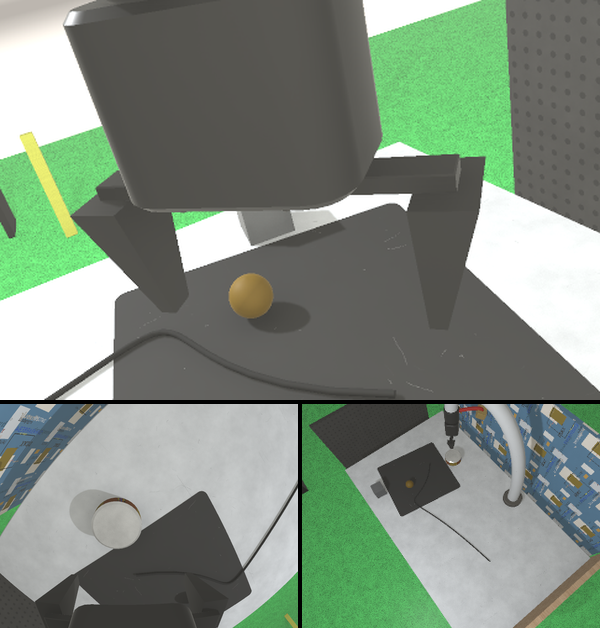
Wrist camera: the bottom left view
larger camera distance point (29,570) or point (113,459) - Point (29,570)
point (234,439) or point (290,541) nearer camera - Point (234,439)
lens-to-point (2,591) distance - 0.498 metres
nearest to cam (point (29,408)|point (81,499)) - Point (29,408)
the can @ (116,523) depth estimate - 0.311 metres
